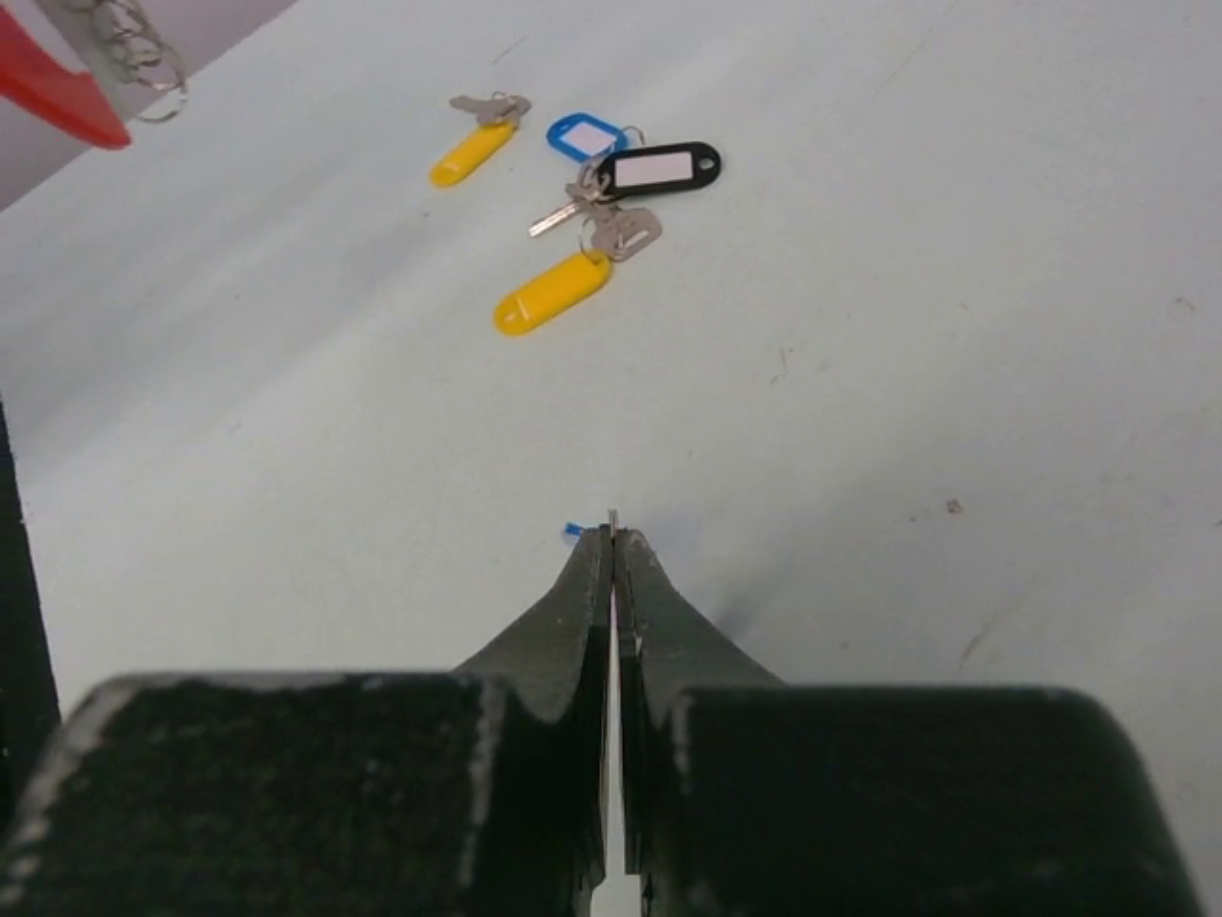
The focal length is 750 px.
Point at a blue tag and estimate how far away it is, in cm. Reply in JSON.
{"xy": [579, 134], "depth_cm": 32.9}
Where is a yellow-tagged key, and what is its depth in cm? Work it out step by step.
Location: (583, 272)
Opposite edges: (497, 327), (609, 258)
Size in the image = sqrt((609 - 497)^2 + (327 - 258)^2) = 132 px
Physical size ≈ 4.9 cm
Depth = focal length * physical size / size in the image = 750 * 4.9 / 132 = 27.8 cm
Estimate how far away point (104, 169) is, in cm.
48.5
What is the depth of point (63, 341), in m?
0.38
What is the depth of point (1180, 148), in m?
0.23
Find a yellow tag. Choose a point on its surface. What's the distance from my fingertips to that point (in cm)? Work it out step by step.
Where the fingertips would meet: at (613, 547), depth ≈ 14.9 cm
Yellow tag: at (485, 142), depth ≈ 34.8 cm
Ahead = object depth - fingertip depth = 34.8 - 14.9 = 19.9 cm
Right of the fingertips ≈ -6.1 cm
Down from the fingertips ≈ -16.7 cm
Distance = sqrt(ahead^2 + right^2 + down^2) = sqrt(19.9^2 + (-6.1)^2 + (-16.7)^2) = 26.7 cm
